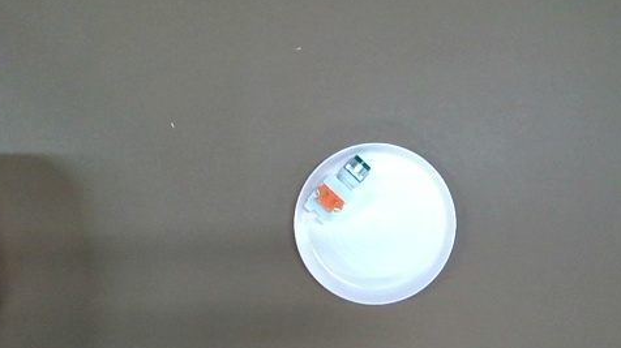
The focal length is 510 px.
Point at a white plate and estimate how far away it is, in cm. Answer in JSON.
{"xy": [389, 243], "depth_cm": 59.5}
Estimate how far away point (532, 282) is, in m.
0.607
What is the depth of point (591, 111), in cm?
58.7
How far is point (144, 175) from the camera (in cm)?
58.0
